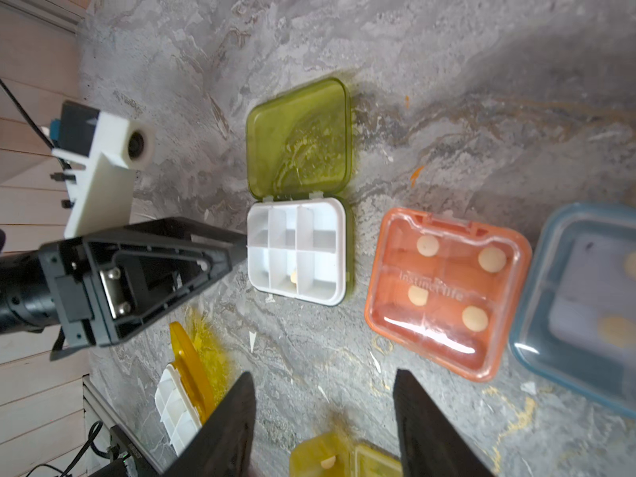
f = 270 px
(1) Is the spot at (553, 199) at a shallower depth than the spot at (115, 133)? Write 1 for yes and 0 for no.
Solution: 1
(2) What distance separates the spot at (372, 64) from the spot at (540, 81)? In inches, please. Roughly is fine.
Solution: 4
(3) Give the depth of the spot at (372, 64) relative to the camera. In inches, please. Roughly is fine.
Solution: 7
